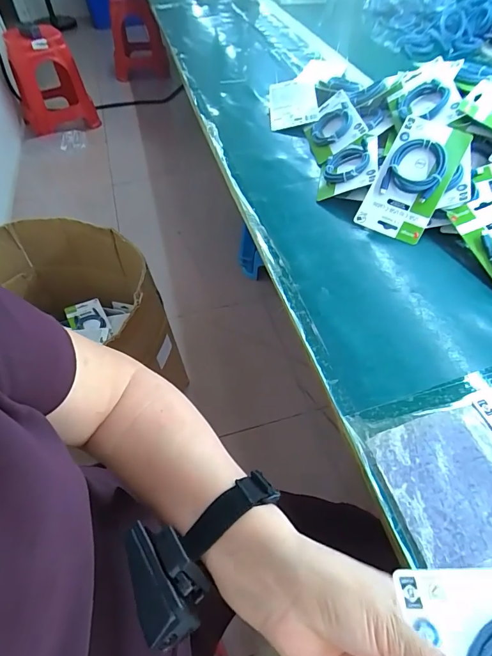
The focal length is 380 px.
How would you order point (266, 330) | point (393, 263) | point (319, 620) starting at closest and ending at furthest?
point (319, 620), point (393, 263), point (266, 330)

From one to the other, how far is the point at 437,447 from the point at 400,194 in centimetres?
37.3

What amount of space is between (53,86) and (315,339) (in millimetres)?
2708

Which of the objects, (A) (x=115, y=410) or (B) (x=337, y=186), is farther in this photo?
(B) (x=337, y=186)

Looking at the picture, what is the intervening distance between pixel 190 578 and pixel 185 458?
0.075 meters

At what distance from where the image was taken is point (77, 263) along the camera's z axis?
1.095 m

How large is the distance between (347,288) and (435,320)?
11.4 cm

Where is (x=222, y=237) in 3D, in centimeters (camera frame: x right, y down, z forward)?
(-11.1, -43.1, 180.5)

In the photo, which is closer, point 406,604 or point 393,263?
point 406,604

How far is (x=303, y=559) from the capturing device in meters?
0.226

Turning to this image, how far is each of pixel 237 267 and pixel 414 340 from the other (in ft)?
4.577

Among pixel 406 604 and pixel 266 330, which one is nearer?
pixel 406 604

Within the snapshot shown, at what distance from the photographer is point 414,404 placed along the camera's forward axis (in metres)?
0.397

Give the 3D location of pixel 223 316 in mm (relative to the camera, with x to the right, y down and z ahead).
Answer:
(-84, -44, 1407)

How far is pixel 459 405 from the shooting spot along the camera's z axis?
39.0cm

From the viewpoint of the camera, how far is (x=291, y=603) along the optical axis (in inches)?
8.57

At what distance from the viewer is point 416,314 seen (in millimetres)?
478

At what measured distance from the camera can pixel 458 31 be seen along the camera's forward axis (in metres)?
1.108

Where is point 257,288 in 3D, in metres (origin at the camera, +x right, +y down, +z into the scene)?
(0.051, -0.180, 1.734)

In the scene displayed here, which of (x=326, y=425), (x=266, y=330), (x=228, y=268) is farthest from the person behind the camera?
(x=228, y=268)

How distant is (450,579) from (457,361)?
25.1 cm

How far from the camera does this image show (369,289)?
1.646 ft

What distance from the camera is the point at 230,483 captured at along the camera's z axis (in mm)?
267
